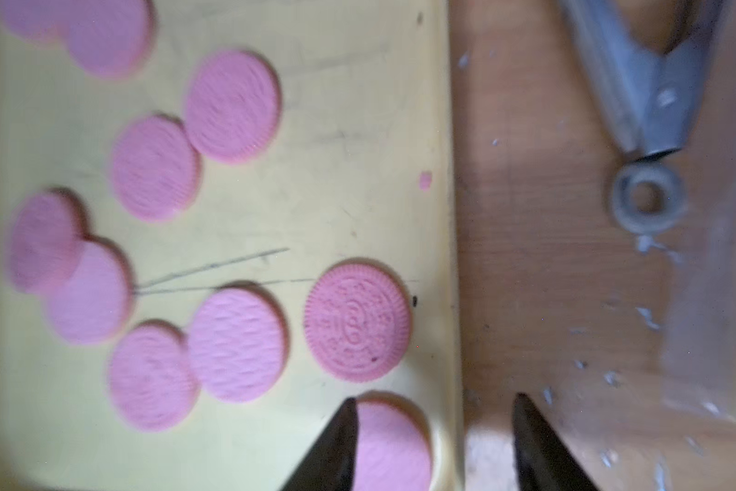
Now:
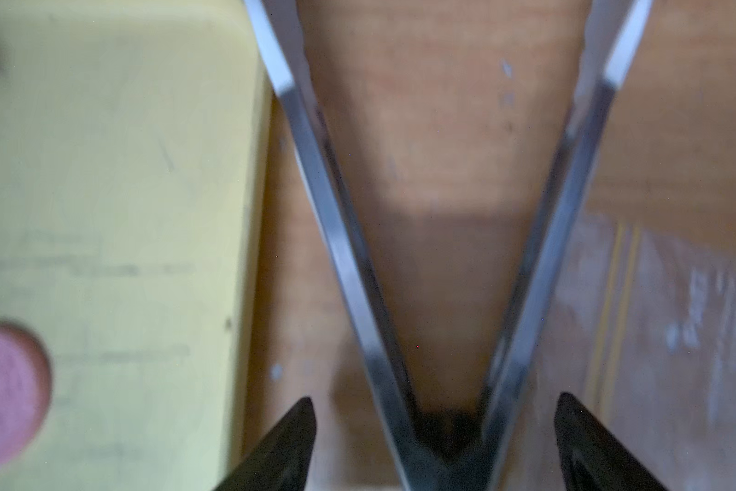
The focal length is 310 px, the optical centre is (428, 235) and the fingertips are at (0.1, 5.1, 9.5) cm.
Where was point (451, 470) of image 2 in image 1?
[667, 58]
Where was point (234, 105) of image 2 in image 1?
out of view
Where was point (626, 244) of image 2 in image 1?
out of view
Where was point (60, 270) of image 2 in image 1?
[271, 2]
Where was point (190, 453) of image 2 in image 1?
[401, 129]
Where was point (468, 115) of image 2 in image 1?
out of view
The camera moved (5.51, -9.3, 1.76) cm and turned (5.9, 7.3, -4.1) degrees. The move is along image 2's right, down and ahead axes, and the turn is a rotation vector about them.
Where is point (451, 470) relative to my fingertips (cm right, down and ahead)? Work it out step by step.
Same point in image 1: (667, 58)
Lens distortion: small, but non-square pixels can throw off triangulation
Depth ~ 8.4 cm
Right of the camera ~ 0.6 cm
Down from the camera ~ 6.0 cm
From the fingertips = (right, down, depth) - fingertips = (0.6, 6.0, 8.4) - (0.1, 5.1, 9.5) = (0.5, 0.9, -1.1) cm
Between the fingers? yes
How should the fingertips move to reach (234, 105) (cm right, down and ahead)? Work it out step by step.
Same point in image 1: out of view, so can't triangulate
Depth ~ 11.6 cm
Right of the camera ~ -7.3 cm
Down from the camera ~ -4.5 cm
From the fingertips = (right, down, depth) - fingertips = (-7.3, -4.5, 11.6) - (0.1, 5.1, 9.5) = (-7.4, -9.6, 2.1) cm
Between the fingers? no
